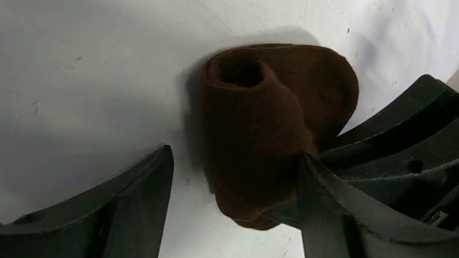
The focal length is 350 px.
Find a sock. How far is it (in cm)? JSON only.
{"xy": [261, 118], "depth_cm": 14.3}
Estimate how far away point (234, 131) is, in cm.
14.5
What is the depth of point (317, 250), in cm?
10.1
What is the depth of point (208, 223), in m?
0.19
